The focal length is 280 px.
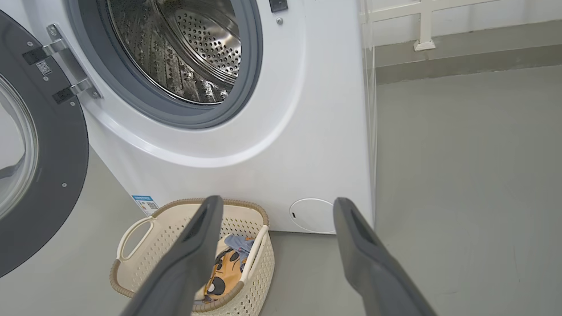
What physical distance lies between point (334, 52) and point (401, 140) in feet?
1.71

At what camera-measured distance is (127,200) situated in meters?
0.90

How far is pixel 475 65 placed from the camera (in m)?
0.95

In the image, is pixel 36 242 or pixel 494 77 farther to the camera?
pixel 494 77

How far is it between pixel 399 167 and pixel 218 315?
52.6cm

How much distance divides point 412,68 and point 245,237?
0.82 metres

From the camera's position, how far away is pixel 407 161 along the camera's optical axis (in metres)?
0.71

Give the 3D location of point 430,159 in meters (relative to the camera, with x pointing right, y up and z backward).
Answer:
(0.362, -0.003, -0.696)

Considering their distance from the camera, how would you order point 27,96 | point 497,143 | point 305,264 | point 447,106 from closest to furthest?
point 27,96, point 305,264, point 497,143, point 447,106

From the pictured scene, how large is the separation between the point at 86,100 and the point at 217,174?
0.934ft

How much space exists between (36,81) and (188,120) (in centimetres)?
24.2

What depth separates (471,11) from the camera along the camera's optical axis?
3.442 feet

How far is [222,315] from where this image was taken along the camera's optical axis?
405mm

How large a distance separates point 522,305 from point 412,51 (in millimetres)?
882

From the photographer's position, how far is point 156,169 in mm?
582

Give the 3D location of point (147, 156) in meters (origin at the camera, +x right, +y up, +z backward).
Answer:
(-0.271, 0.005, -0.560)

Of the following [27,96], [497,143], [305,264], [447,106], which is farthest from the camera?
[447,106]

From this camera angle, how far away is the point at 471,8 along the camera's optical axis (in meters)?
1.04

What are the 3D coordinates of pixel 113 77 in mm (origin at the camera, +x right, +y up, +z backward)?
(-294, 142, -478)

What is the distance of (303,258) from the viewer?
570 mm

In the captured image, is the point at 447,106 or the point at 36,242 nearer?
the point at 36,242

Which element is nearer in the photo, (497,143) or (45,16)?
(45,16)

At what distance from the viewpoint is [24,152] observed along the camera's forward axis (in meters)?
0.42
